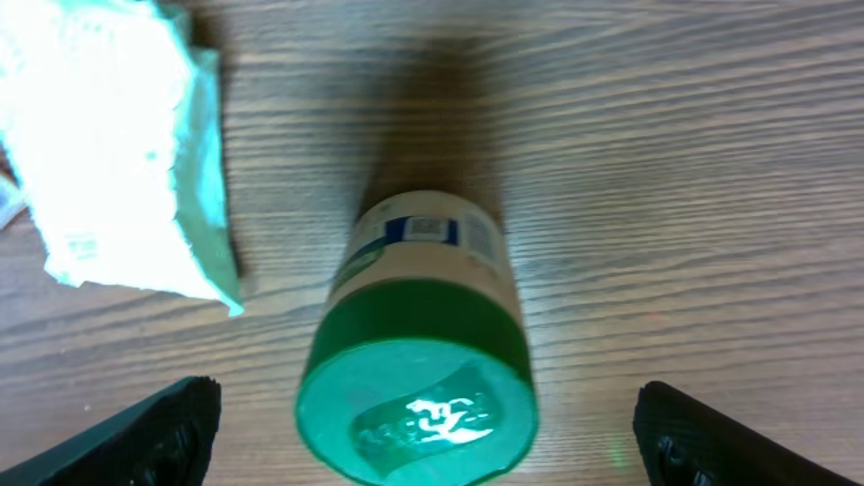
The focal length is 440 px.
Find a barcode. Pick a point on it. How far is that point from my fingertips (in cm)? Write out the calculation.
Where the fingertips would meet: at (427, 401), depth ≈ 9.5 cm
Barcode: at (424, 227), depth ≈ 14.1 cm
Forward = object depth - fingertip depth = 14.1 - 9.5 = 4.6 cm
Right of the fingertips ≈ -0.1 cm
Down from the fingertips ≈ -3.9 cm
Distance = √(forward² + right² + down²) = √(4.6² + (-0.1)² + (-3.9)²) = 6.0 cm
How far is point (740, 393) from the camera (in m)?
0.228
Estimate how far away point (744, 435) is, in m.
0.067
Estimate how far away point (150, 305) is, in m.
0.208
